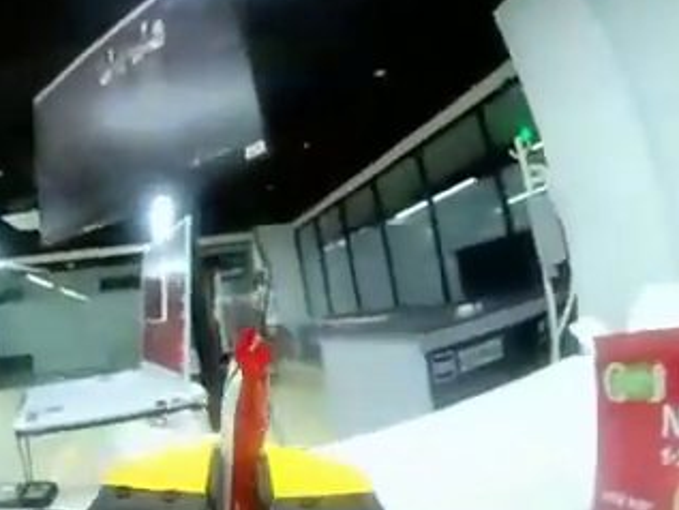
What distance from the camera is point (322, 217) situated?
5.313m

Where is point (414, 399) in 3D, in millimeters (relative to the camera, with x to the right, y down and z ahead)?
(390, 706, 2151)

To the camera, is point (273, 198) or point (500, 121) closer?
point (500, 121)

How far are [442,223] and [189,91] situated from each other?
12.889 ft

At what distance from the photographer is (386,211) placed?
5.009 m

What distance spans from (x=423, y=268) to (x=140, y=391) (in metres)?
4.158

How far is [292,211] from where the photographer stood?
5.155 meters

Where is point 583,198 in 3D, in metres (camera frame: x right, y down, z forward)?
(1.392, -0.289, 2.276)

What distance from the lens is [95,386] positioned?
668 millimetres

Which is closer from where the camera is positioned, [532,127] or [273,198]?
[532,127]

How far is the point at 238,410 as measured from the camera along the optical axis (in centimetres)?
10.0

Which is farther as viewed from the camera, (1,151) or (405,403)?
(1,151)

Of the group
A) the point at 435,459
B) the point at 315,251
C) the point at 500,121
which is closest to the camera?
the point at 435,459

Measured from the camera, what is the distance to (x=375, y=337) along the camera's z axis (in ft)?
7.907

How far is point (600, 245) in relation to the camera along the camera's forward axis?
7.275 feet

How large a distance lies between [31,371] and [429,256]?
4.331 metres

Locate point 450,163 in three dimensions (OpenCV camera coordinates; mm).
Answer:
(1074, -832, 4148)

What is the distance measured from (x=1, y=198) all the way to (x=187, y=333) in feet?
13.881

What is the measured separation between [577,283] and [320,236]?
10.950 ft

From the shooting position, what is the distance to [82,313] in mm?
4214

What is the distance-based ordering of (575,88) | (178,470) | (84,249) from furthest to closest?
(84,249), (575,88), (178,470)

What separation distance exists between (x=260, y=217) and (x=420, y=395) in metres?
3.365

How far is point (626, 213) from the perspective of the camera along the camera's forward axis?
2061mm
